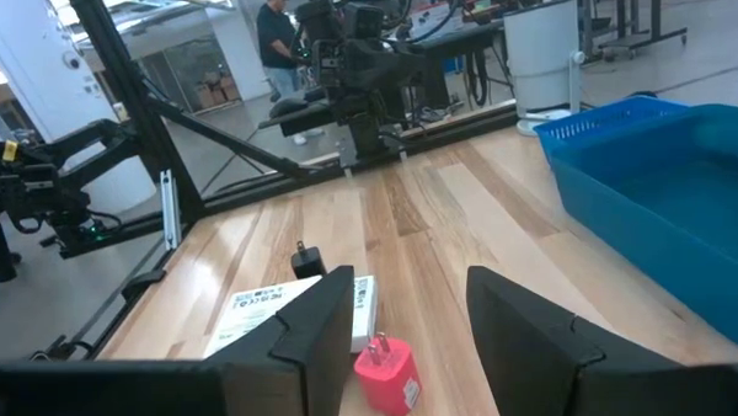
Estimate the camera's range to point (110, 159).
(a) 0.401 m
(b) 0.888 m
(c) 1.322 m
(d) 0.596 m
(b)
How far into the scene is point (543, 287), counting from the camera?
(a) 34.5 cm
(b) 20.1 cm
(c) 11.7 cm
(a)
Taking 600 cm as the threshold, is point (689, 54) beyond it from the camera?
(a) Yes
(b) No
(b)
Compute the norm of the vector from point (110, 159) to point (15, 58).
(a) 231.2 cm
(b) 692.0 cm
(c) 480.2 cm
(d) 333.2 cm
(d)
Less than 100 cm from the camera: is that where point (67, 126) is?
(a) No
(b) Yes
(a)
